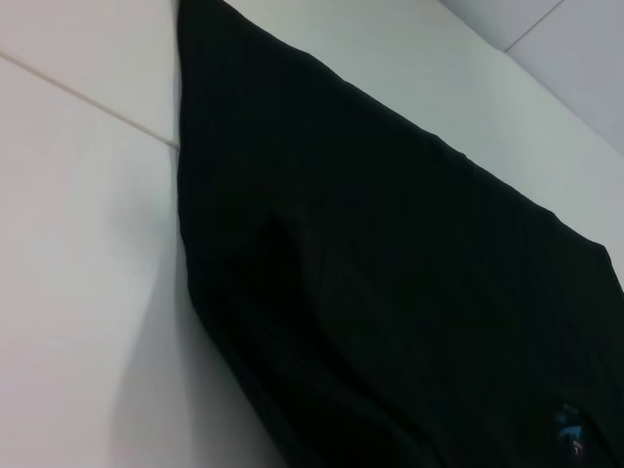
The depth at the black shirt at 378,297 is thirty-five centimetres.
The distance between the camera and the point at 477,161 comes out to sixty centimetres.
Comparing the label at 571,433 with the point at 1,220, the nearer to the camera is the point at 1,220.
Measured from the camera, the closer of the point at 547,383 and the point at 240,196 is the point at 240,196.
